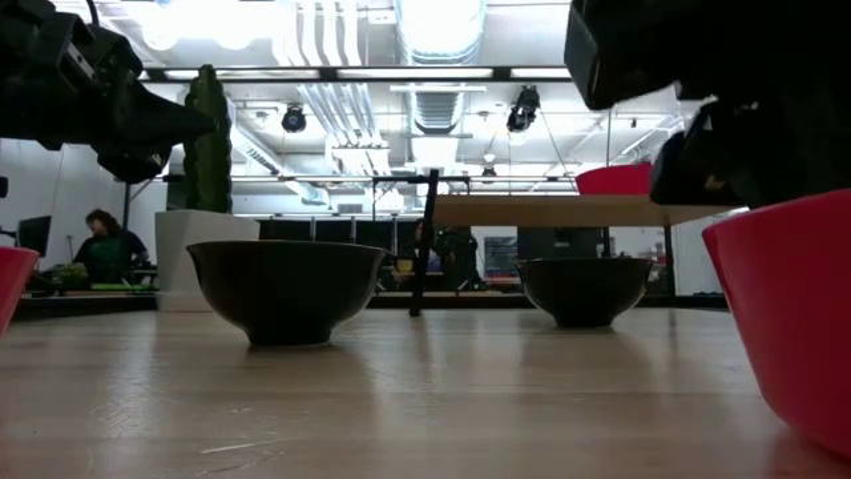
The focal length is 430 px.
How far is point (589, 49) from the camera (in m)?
0.181
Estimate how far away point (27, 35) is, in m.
0.382
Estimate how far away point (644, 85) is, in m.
0.204
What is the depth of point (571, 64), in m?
0.207
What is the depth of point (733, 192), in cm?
24.4
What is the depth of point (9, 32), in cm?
37.1
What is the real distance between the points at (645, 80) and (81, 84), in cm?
40.8
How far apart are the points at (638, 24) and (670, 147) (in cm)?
7.9
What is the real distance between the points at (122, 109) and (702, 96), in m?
0.428
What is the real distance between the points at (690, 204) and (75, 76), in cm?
44.8
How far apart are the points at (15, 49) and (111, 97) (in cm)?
10.8
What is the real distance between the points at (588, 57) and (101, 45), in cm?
42.6
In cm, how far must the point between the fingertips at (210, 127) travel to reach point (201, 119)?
1.0
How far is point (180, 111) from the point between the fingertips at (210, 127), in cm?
2.8
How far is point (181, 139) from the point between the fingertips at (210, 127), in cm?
2.8
